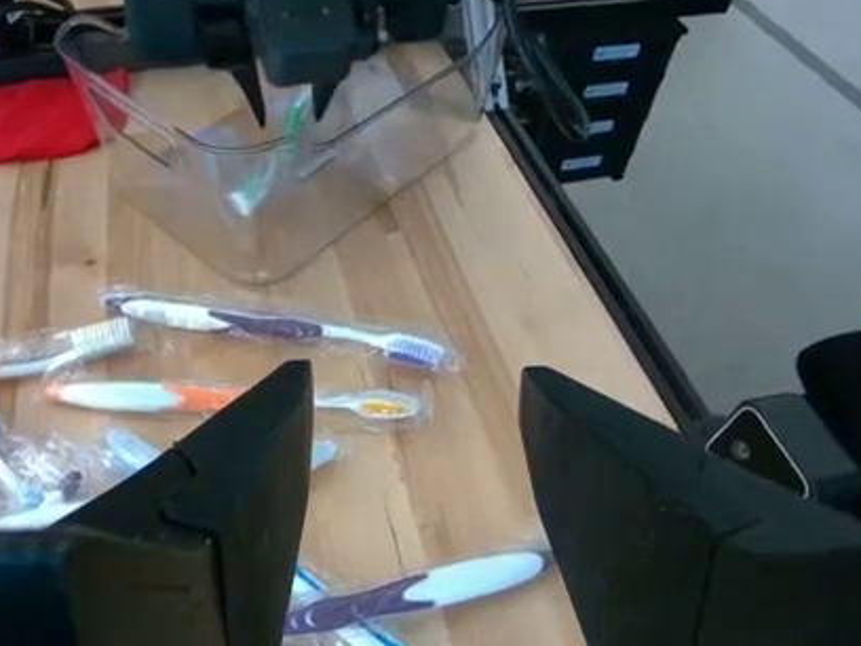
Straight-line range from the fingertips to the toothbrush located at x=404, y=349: 0.248 m.
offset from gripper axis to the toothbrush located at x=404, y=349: Right: 0.014 m, then down: 0.104 m.
